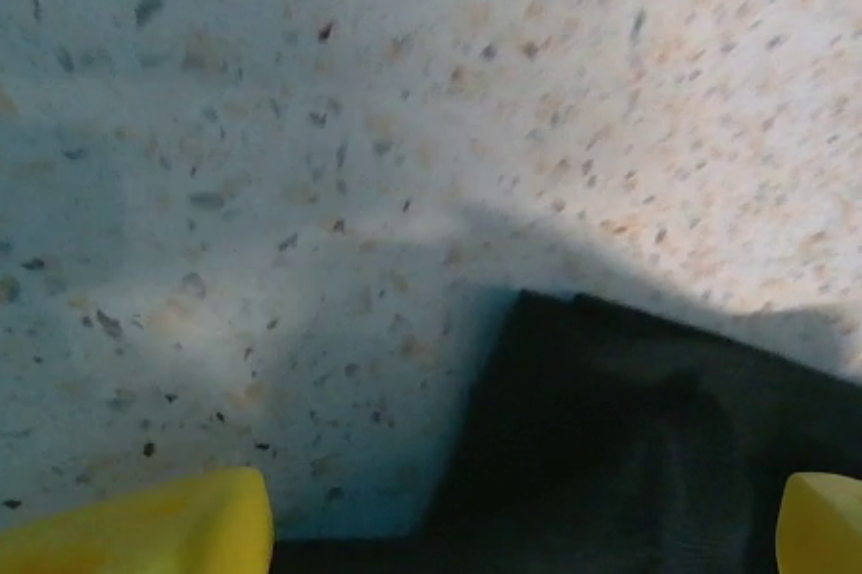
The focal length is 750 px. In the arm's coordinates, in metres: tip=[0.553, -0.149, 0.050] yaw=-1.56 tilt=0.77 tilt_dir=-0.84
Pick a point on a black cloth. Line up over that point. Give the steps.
Black cloth: at (526, 573)
Spot straight below the gripper: (408, 452)
Error right in the image: about 0.007 m
Error up in the image: about -0.012 m
Image right, in the arm's axes = (cos(yaw), sin(yaw)) = (cos(-1.56), sin(-1.56)) = (0.011, -1.000)
Image up, in the arm's axes = (-sin(yaw), cos(yaw)) = (1.000, 0.011)
Move = error right * image right + error up * image up = 0.007 * (0.011, -1.000) + (-0.012) * (1.000, 0.011) = (-0.012, -0.007) m
Target = tip + move = (0.553, -0.149) + (-0.012, -0.007) = (0.541, -0.156) m
Distance to move = sqrt((-0.012)^2 + (-0.007)^2) = 0.014 m
Already lined up (within 0.02 m)? 0.014 < 0.02, so yes
